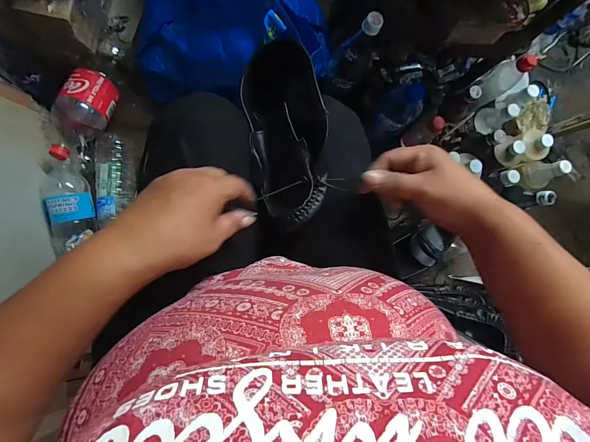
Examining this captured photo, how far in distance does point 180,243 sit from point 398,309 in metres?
0.173

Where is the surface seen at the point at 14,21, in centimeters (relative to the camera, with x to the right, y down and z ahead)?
(-49.1, -35.0, 55.2)

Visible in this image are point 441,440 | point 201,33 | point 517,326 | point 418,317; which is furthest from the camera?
point 201,33

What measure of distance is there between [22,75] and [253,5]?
0.490 m

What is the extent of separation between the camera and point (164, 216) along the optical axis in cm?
23.6

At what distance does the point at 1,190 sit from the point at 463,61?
1.044 meters

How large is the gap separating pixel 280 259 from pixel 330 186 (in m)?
0.095

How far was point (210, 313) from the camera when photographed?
0.224 m

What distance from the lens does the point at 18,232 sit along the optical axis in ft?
1.926

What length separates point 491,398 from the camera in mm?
142

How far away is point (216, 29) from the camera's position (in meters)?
0.549

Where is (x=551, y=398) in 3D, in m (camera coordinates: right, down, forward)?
(0.118, 0.082, 0.145)

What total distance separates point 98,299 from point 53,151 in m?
0.533

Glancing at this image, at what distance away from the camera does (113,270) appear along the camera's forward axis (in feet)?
0.718

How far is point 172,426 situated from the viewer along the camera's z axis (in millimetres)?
132

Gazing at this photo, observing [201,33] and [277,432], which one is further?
[201,33]

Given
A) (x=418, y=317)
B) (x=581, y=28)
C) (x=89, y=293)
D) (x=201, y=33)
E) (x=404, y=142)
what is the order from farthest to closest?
1. (x=581, y=28)
2. (x=404, y=142)
3. (x=201, y=33)
4. (x=418, y=317)
5. (x=89, y=293)

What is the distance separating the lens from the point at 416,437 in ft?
0.424

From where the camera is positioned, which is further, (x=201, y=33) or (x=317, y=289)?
(x=201, y=33)

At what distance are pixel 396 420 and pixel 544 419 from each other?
6.6 centimetres

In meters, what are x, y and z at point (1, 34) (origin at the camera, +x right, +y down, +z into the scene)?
(-0.512, -0.325, 0.550)

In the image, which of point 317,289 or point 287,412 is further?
point 317,289

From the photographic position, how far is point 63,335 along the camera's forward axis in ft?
0.684
